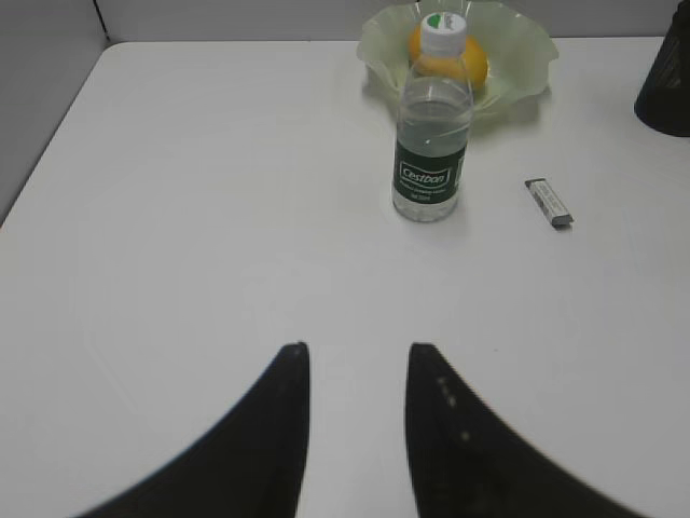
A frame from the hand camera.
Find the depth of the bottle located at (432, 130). ~40.2 cm
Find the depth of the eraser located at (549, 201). ~47.9 cm
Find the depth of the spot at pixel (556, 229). ~46.9 cm
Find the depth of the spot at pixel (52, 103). ~56.0 cm
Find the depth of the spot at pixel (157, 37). ~68.1 cm
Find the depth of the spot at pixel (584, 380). ~37.4 cm
